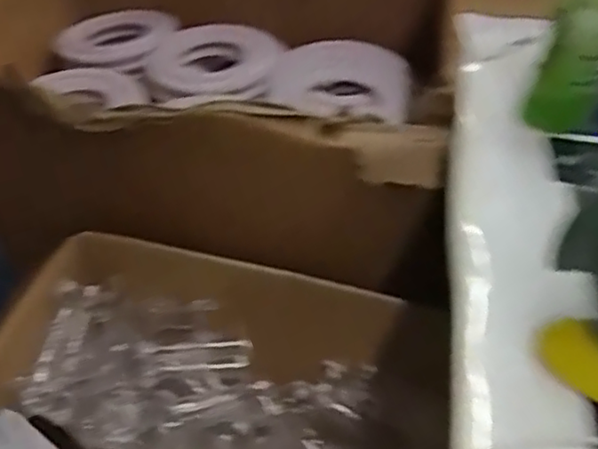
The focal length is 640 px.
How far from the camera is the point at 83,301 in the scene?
693 millimetres

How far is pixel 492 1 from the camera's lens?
38.31 inches

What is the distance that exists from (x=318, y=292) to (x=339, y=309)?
0.108 feet

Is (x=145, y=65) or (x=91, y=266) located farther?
(x=145, y=65)

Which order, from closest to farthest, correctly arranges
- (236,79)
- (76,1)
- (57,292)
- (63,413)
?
(63,413) → (57,292) → (236,79) → (76,1)

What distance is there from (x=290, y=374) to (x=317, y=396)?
0.054 m

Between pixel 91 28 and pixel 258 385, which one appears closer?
pixel 258 385

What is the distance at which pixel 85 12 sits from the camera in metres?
1.066

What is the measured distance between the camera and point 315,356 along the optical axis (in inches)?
31.60

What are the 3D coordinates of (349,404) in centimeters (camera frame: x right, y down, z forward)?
(5.5, 21.2, 79.0)

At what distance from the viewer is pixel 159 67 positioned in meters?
0.991

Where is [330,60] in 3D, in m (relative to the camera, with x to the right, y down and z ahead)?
(0.041, -0.239, 0.962)

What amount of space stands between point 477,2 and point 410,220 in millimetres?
418

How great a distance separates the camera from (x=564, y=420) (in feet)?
1.556

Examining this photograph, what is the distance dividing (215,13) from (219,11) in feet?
0.037

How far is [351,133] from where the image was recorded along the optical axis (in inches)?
26.94

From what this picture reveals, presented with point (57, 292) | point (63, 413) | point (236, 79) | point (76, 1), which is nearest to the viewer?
point (63, 413)

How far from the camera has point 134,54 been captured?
0.982 meters

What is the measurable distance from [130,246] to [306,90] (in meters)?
0.352

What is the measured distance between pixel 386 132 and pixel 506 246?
0.516 feet

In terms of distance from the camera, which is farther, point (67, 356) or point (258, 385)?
point (258, 385)

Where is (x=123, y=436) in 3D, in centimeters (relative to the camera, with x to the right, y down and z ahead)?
(-18.9, 22.9, 67.2)

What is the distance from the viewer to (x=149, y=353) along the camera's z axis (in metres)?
0.739
